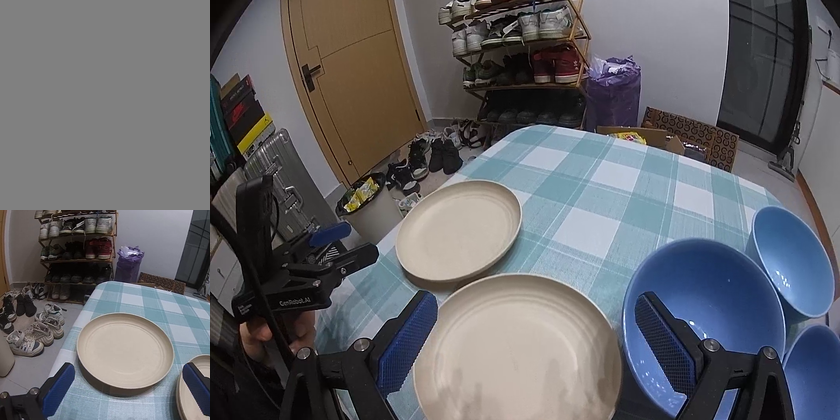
Between the point at 111,253 and the single cream plate seen at 124,351, which is nearer the lens?
Answer:
the single cream plate seen at 124,351
Give me the range from the camera to the shoe rack seen at 77,260.
Answer:
It's roughly 97.5 cm from the lens.
Distance from camera: which is greater, the point at 183,276 or the point at 114,252?
Answer:
The point at 183,276, I'd say.
